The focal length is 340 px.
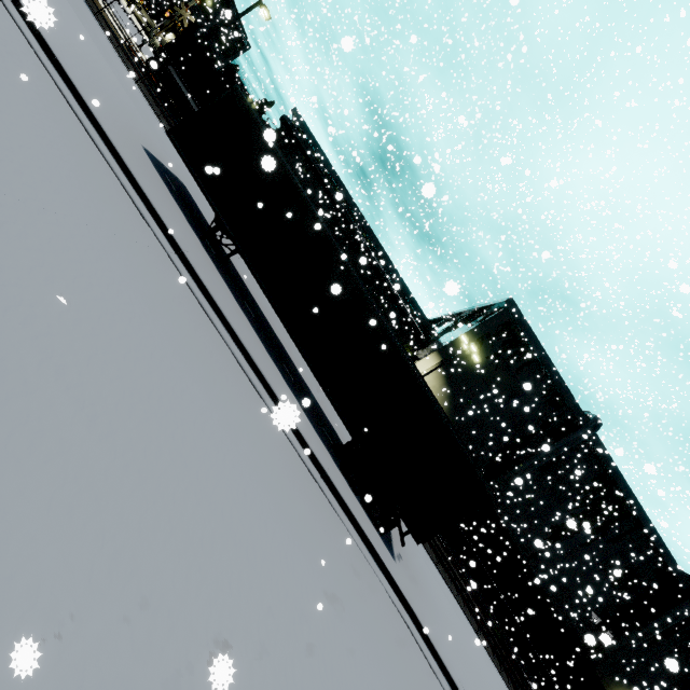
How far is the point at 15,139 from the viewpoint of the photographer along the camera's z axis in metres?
5.37

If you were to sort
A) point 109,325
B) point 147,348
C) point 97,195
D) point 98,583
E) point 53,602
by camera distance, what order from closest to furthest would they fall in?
point 53,602 → point 98,583 → point 109,325 → point 147,348 → point 97,195

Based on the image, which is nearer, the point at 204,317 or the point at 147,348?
the point at 147,348

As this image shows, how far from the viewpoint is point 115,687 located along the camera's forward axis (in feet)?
8.36

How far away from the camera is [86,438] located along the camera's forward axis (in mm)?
3502

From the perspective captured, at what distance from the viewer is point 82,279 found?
489 centimetres

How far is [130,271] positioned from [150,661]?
5.78 metres

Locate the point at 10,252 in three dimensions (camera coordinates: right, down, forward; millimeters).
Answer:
(-3855, -1061, 3973)

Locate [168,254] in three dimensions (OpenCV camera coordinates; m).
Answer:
(-4.33, -2.21, 8.48)

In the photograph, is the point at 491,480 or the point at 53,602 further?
the point at 491,480

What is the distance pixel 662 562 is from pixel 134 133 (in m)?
47.0

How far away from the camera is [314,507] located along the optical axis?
312 inches

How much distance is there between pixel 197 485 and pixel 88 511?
163 centimetres

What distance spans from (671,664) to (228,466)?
6302mm

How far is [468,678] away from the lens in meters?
10.6

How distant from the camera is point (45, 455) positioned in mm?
3033

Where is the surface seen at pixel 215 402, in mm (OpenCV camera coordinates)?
(-2420, 1074, 6426)

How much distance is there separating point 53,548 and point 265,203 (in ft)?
33.5

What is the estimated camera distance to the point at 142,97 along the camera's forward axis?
57.4 ft

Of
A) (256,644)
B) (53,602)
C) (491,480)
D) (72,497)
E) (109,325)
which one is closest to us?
(53,602)

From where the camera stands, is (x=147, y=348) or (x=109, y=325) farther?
(x=147, y=348)

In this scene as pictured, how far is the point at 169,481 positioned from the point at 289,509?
3119 millimetres

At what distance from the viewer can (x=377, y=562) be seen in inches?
375
